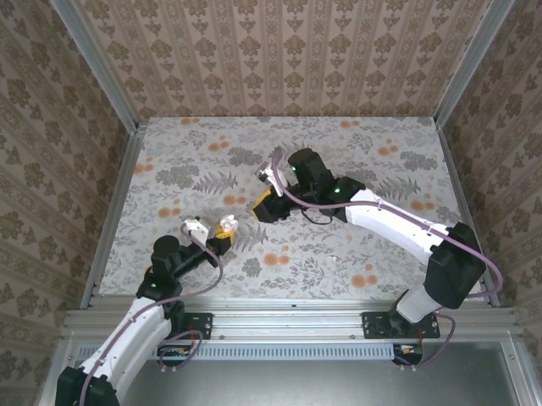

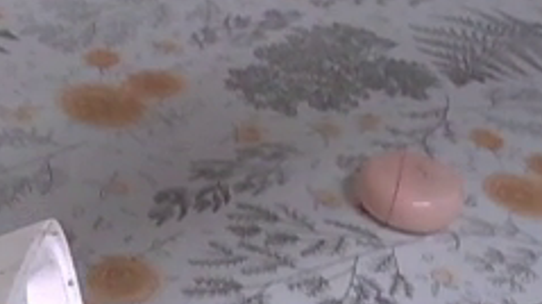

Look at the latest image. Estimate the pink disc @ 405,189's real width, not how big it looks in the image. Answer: 5.2 cm.
